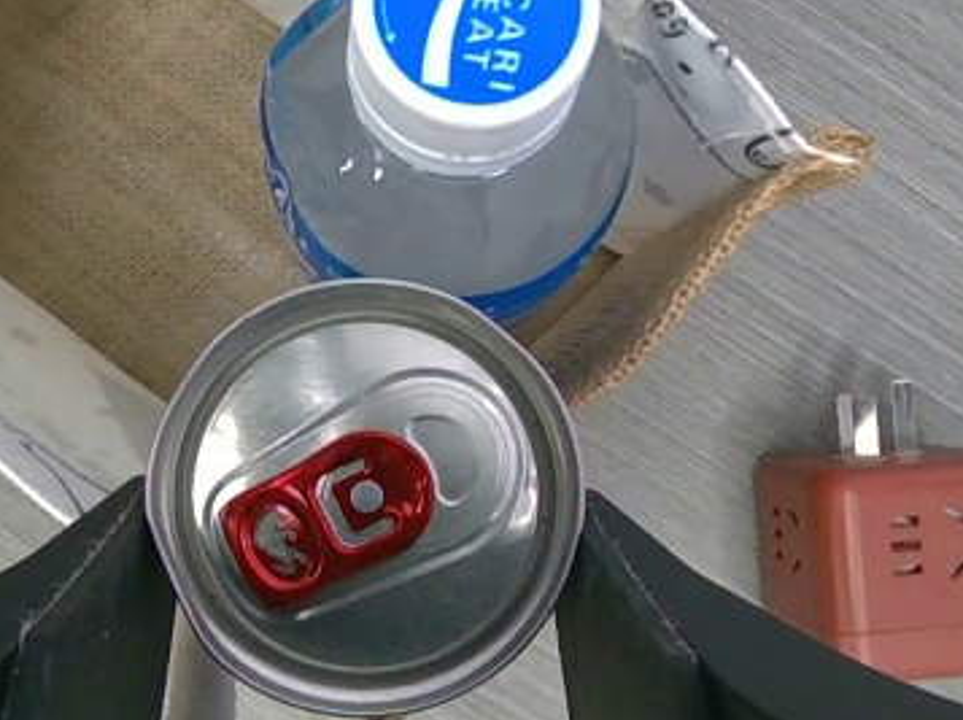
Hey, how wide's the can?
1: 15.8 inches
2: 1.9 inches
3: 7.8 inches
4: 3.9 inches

2

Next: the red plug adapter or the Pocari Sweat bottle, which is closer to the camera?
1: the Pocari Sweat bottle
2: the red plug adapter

1

